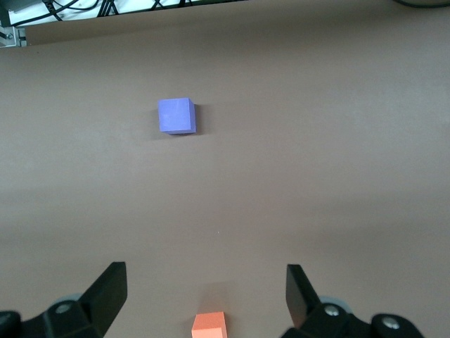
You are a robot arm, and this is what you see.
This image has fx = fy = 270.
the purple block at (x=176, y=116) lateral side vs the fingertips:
left
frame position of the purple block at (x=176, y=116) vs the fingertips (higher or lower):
higher
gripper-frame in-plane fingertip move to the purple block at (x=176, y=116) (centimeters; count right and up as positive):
(-8.0, 11.9)
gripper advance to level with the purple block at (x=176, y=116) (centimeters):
36.6
